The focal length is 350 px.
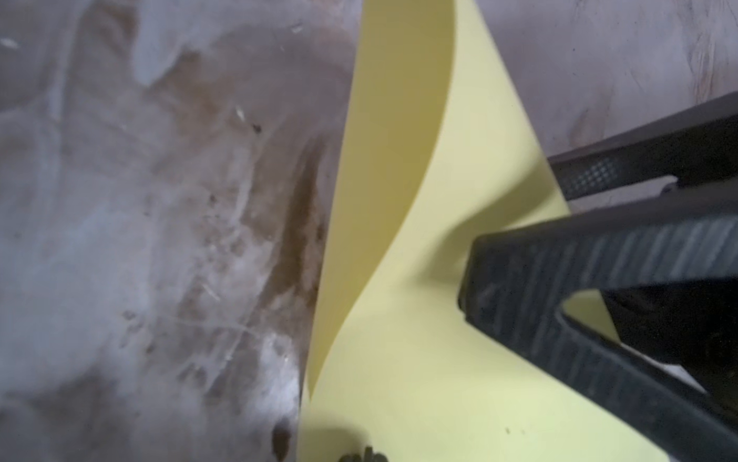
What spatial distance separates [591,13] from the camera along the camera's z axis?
181 millimetres

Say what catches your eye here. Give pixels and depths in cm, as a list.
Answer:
- paper [439, 382]: 9.9 cm

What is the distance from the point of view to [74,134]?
2.67 inches

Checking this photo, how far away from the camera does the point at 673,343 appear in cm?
9.8

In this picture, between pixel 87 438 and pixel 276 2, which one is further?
pixel 276 2

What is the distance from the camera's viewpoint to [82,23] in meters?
0.071

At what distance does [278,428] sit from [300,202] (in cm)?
5.2

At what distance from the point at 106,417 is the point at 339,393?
0.050 metres

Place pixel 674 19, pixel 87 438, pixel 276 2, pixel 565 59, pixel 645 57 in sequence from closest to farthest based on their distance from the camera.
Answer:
pixel 87 438
pixel 276 2
pixel 565 59
pixel 645 57
pixel 674 19

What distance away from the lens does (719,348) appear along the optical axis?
0.308 feet

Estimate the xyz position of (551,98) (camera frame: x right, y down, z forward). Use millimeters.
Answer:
(77, -51, 157)

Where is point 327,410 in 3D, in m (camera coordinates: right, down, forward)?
(-0.011, 0.044, 0.087)

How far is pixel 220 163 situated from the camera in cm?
8.1

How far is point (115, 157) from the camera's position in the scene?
2.79 inches

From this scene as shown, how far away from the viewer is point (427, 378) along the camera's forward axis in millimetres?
98

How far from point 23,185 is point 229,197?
0.035m

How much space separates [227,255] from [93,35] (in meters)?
0.046
